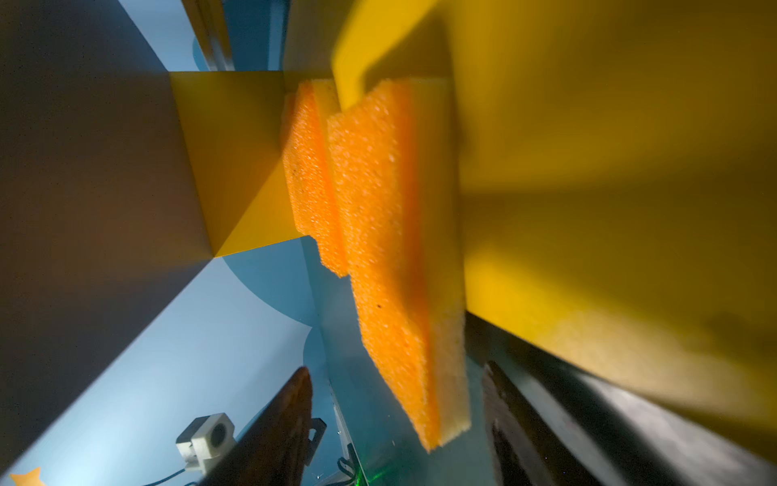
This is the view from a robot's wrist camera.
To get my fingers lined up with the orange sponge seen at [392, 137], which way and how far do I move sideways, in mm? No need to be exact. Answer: From here, 2 millimeters to the right.
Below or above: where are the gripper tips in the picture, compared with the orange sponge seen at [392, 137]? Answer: The gripper tips appear below the orange sponge seen at [392, 137] in the picture.
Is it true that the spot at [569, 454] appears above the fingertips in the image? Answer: No.
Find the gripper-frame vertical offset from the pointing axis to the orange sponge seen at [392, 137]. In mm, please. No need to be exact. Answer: Nudge it 73 millimeters up.
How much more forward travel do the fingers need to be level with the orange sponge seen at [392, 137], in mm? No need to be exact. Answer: Close to 16 millimeters.
